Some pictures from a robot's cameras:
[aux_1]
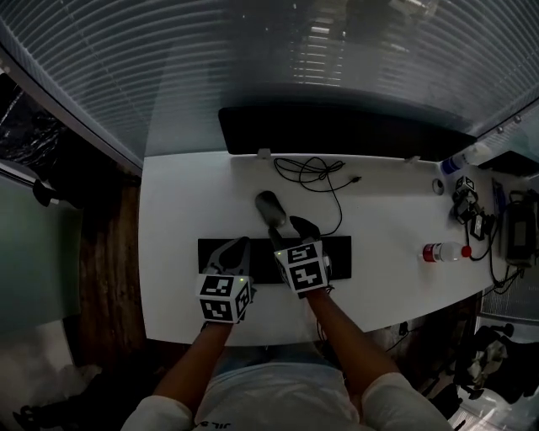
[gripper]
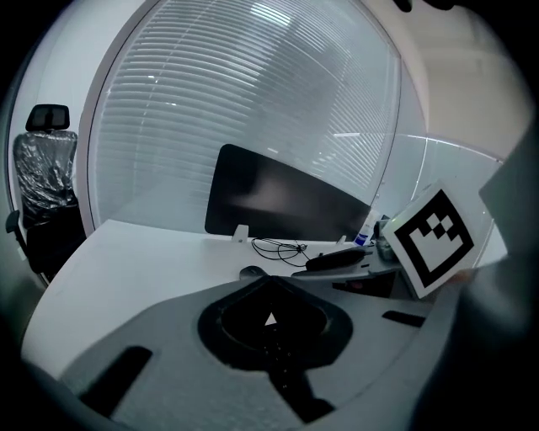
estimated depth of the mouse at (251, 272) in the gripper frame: 25.9 cm.
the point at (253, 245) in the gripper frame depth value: 37.8 cm.
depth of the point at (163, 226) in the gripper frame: 29.2 cm.
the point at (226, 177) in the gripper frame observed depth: 28.3 cm.
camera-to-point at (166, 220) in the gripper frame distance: 29.1 cm.
